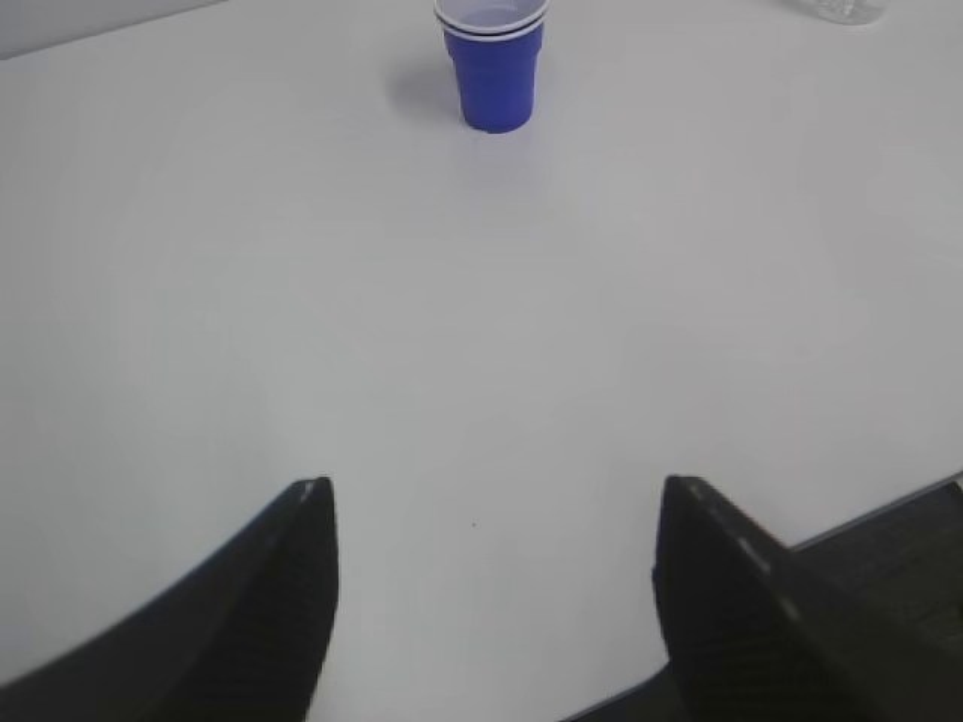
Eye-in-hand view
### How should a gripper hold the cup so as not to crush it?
Grip its sides gently, with light force.

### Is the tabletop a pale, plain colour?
Yes, it is.

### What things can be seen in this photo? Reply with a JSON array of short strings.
["blue cup", "clear object cut off at the top edge", "pale tabletop", "two dark gripper fingers"]

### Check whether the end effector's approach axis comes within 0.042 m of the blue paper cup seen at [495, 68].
no

